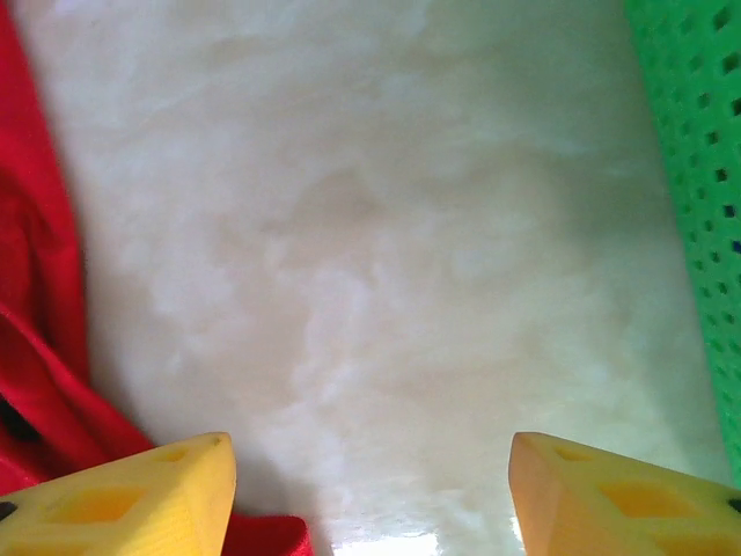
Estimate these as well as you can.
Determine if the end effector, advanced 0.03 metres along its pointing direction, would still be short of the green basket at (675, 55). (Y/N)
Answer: Y.
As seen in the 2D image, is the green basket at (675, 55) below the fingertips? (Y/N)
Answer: N.
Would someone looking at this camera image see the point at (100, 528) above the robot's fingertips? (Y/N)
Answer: N.
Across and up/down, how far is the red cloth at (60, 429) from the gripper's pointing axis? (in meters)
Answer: Left by 0.102 metres, then down by 0.035 metres.
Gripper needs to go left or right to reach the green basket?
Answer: Right.
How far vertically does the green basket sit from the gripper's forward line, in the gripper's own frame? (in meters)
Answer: Up by 0.075 metres.
